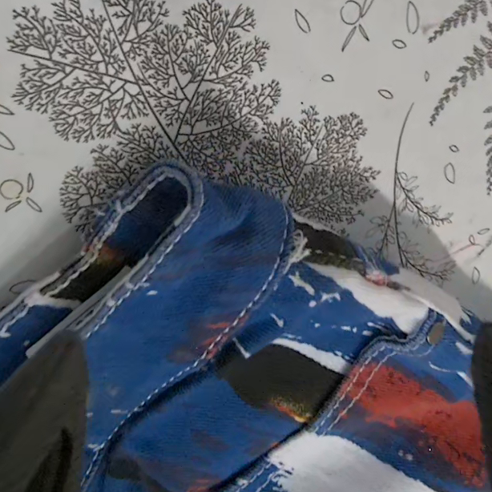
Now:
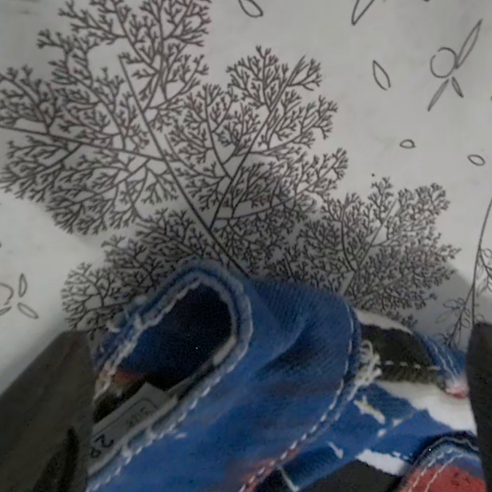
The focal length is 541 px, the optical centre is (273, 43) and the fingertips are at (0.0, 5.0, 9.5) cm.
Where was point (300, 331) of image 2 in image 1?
[244, 216]
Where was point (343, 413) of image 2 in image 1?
[280, 284]
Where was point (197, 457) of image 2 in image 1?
[166, 319]
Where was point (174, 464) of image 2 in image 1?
[148, 324]
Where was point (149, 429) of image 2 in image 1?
[127, 282]
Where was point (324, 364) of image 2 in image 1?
[263, 242]
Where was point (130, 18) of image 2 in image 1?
out of view
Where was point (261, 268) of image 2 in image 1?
[216, 178]
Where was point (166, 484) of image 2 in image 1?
[142, 343]
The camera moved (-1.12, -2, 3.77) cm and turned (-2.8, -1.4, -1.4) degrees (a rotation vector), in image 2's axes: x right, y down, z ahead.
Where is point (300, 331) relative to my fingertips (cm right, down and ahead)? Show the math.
In image 1: (244, 216)
Lens distortion: small
Corrected for the turn = (244, 216) rotated by (2.8, 1.4, 1.4) degrees = (254, 187)
Shift in y = 187 - 331 = -144 px
Pixels from centre = 187 - 43 = 144 px
Depth = (focal length * move down - pixels from centre * move ahead) / shift = (541 * (-2) - 144 * 3.77) / (-144) = (-1082 - 542.88) / (-144) = -1624.88 / (-144) = 11.3 cm
Right of the camera ~ 0.5 cm
Down from the camera ~ 5.7 cm
From the fingertips = (right, down, depth) - fingertips = (0.5, 5.7, 11.3) - (0.0, 5.0, 9.5) = (0.5, 0.7, 1.8) cm
Would closing now pinch that exact spot? maybe
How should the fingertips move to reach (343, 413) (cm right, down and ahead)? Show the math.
In image 1: (280, 284)
Lens distortion: small
Corrected for the turn = (280, 284) rotated by (2.8, 1.4, 1.4) degrees = (287, 253)
Shift in y = 253 - 413 = -160 px
Pixels from centre = 253 - 43 = 210 px
Depth = (focal length * move down - pixels from centre * move ahead) / shift = (541 * (-2) - 210 * 3.77) / (-160) = (-1082 - 791.7) / (-160) = -1873.7 / (-160) = 11.7 cm
Right of the camera ~ 1.5 cm
Down from the camera ~ 7.5 cm
From the fingertips = (right, down, depth) - fingertips = (1.5, 7.5, 11.7) - (0.0, 5.0, 9.5) = (1.5, 2.5, 2.2) cm
Would closing now pinch that exact spot? no
